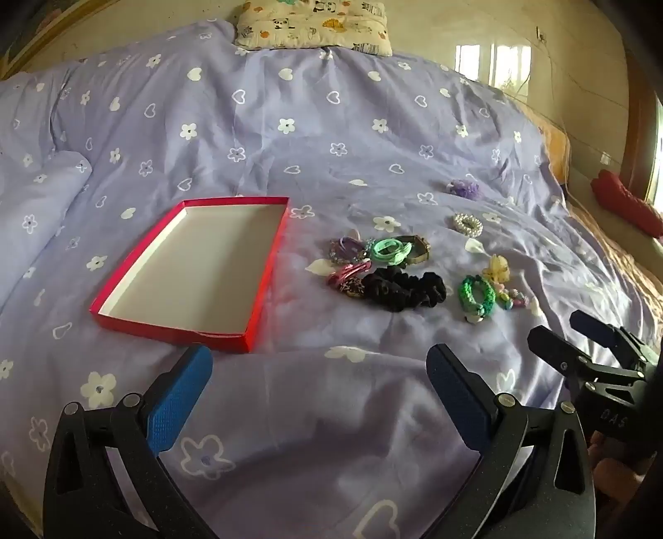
- How far from the camera would you say point (162,345) is?
- Close to 21.6 cm.
- how far between point (233,382) and point (393,314)
- 15.8 cm or so.
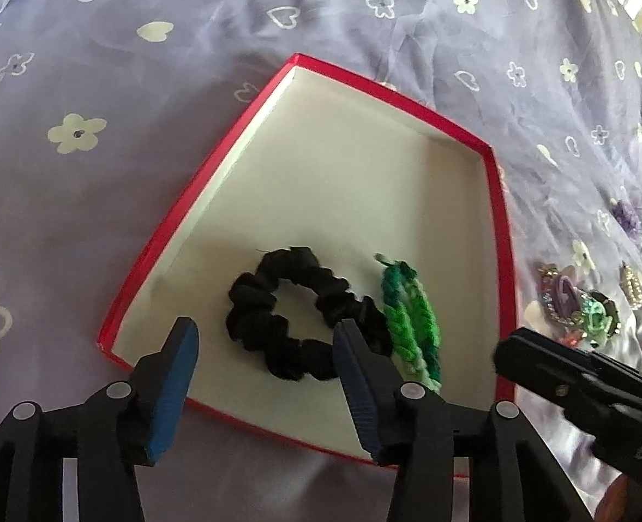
- How far from the camera would you say point (163,151) is?
- Close to 19.3 cm.
- how far between point (163,151) and point (168,48)
- 13.5 cm or so.
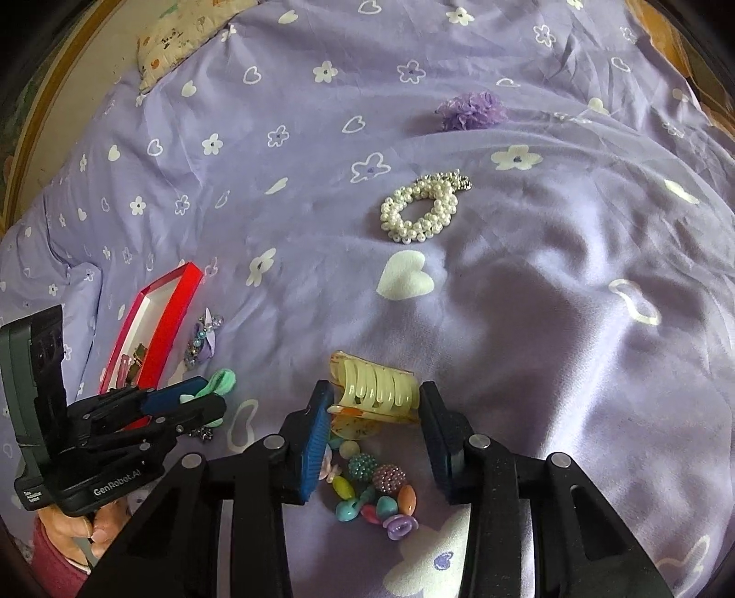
- How far from the camera would you say point (426,470) is?
- Close to 9.9 cm.
- how far between point (426,470) and point (388,501)
- 1.9 cm or so.
